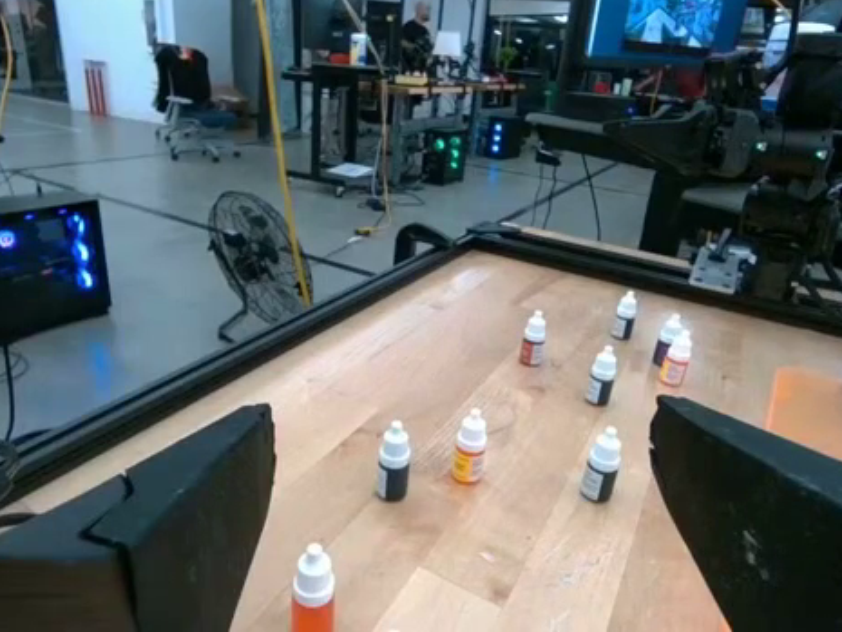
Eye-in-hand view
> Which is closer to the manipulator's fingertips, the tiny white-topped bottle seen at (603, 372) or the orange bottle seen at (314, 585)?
The orange bottle.
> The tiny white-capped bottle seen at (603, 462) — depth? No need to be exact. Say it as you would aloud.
Thirty-five centimetres.
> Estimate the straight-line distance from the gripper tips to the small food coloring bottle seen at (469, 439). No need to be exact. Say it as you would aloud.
Twenty-six centimetres.
